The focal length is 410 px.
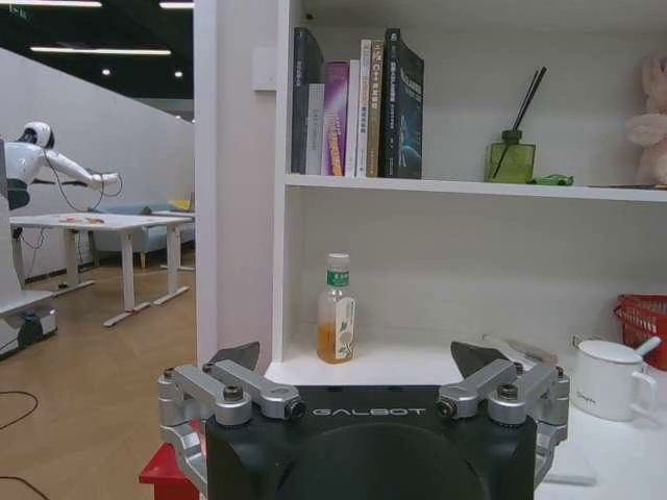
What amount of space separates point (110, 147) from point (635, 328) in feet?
19.082

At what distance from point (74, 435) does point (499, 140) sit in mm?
1982

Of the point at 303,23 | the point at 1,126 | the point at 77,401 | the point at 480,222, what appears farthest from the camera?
the point at 1,126

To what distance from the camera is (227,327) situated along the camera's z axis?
1019 mm

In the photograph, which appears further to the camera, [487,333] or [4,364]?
[4,364]

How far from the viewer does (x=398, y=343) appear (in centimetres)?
88.4

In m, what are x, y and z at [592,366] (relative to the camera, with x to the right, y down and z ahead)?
(0.388, 0.166, 0.615)

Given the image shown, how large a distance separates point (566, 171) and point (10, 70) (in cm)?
485.4

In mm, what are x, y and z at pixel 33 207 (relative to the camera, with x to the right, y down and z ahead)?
(-2854, -458, 3846)

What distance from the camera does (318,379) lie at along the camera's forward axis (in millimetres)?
701

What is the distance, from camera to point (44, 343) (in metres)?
2.684

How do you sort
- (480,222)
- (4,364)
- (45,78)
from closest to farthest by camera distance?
1. (480,222)
2. (4,364)
3. (45,78)

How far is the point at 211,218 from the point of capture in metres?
0.975

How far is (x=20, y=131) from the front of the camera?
12.788 ft

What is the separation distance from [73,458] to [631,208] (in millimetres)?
2027

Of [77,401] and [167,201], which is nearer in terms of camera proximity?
[77,401]

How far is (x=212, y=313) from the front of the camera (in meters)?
1.013

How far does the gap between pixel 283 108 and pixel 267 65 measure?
1.161 ft

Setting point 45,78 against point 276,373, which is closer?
point 276,373

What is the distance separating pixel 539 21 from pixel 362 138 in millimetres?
435

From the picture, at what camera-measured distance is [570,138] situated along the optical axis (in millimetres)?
882

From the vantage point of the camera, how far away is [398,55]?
2.343ft

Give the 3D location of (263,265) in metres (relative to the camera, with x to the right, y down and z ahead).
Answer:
(-0.174, 0.022, 0.987)
